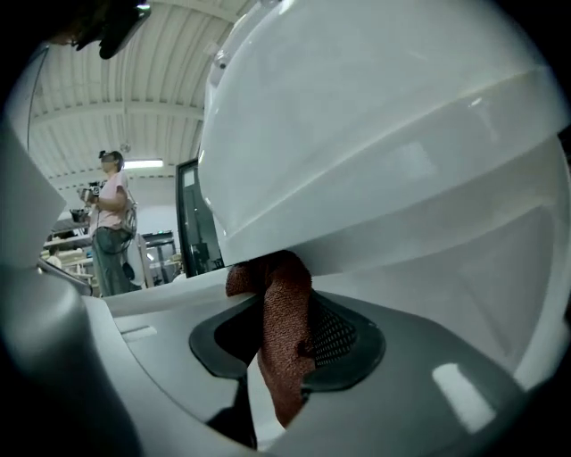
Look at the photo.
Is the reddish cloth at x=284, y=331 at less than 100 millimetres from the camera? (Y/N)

Y

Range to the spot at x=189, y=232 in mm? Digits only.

616

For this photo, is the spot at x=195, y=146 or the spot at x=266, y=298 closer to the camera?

spot at x=266, y=298

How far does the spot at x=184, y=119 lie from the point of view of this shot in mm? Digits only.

1715

